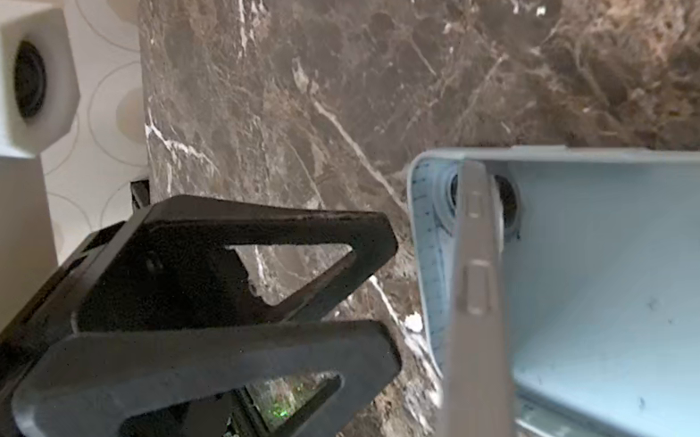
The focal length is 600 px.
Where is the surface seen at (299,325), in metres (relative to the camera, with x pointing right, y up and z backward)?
(-0.011, -0.025, -0.160)

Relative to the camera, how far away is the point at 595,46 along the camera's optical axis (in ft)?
0.439

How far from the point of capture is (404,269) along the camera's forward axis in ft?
0.754

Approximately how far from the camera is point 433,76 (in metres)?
0.192

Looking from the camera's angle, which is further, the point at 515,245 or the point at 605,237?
the point at 515,245

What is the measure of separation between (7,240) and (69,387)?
5.4 centimetres

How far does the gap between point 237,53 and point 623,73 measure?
25.3cm

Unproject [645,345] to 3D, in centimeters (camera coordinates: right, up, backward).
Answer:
(7.0, -2.8, -13.1)

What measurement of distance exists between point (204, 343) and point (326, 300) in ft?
0.223

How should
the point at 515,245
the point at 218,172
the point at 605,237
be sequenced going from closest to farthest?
the point at 605,237 → the point at 515,245 → the point at 218,172

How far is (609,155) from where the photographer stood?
130 mm

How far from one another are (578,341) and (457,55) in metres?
0.087

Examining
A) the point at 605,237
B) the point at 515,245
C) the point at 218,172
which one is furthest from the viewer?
the point at 218,172

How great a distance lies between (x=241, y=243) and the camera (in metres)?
0.215

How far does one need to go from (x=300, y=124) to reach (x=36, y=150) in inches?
5.42

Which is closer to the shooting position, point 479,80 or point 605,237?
point 605,237

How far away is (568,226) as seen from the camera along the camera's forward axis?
5.80 inches

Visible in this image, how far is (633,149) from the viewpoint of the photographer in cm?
12.6

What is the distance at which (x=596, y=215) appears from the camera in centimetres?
13.8

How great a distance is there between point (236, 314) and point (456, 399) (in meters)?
0.150

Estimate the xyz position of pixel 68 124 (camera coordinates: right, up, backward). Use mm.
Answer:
(-72, 24, -180)

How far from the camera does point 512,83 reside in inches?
6.32
